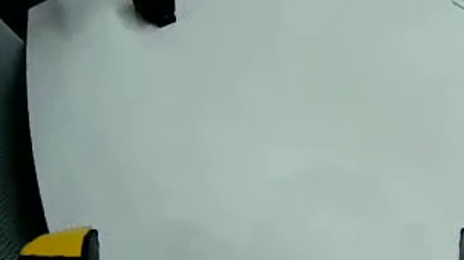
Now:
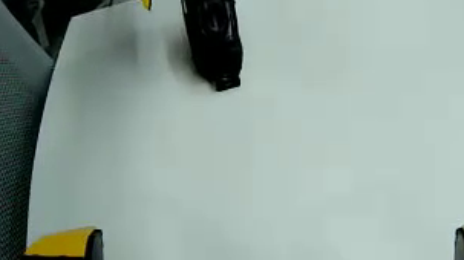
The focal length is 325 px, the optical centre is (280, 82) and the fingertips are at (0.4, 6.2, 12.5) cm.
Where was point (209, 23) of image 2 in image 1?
out of view
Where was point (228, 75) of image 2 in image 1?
[168, 14]
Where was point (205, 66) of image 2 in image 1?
[149, 12]
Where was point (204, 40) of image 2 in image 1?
out of view
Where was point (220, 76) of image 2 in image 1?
[161, 16]
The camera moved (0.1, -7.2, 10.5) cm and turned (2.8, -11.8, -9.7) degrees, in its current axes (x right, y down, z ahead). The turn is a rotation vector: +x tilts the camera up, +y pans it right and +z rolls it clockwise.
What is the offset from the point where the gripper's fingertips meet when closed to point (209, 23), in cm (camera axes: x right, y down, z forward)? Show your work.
Same point in image 1: out of view, so can't triangulate
Estimated depth ≈ 28.3 cm
Right of the camera ≈ -6.4 cm
Down from the camera ≈ -5.3 cm
Offset = (right, down, depth) - fingertips = (-6.4, -5.3, 28.3) - (0.4, 6.2, 12.5) = (-6.8, -11.5, 15.8) cm
Would the fingertips close on that exact spot? no
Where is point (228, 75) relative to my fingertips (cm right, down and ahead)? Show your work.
Same point in image 1: (168, 14)
Lens distortion: too large to triangulate
Estimated depth ≈ 29.6 cm
Right of the camera = (x - centre x) × depth / focal length = (228 - 280) × 29.6 / 325 = -4.7 cm
Down from the camera = (y - centre y) × depth / focal length = (75 - 82) × 29.6 / 325 = -0.6 cm
Offset = (right, down, depth) - fingertips = (-4.7, -0.6, 29.6) - (0.4, 6.2, 12.5) = (-5.1, -6.8, 17.1) cm
Would the fingertips close on that exact spot? no
